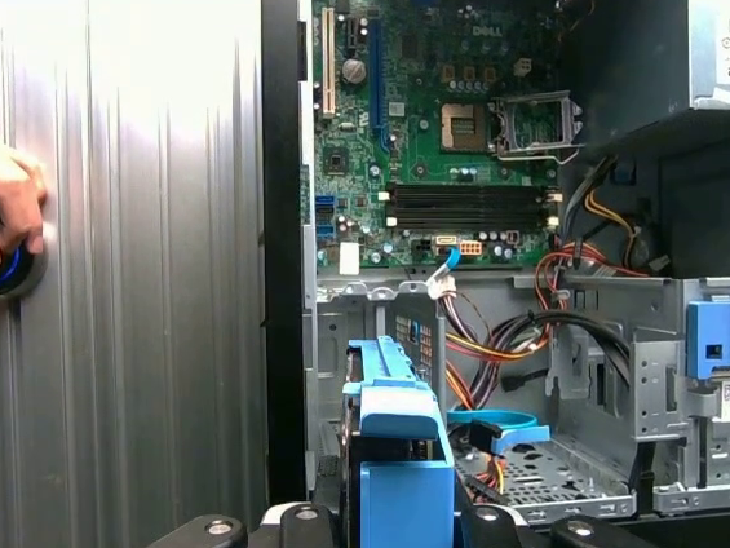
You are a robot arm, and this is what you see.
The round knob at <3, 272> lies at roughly 373 millimetres from the camera.
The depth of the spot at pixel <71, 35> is 410 millimetres.
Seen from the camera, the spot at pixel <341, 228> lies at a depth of 412 millimetres.
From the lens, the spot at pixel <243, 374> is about 433 millimetres away.
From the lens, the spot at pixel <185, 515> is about 426 millimetres away.
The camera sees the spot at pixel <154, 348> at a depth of 421 millimetres.
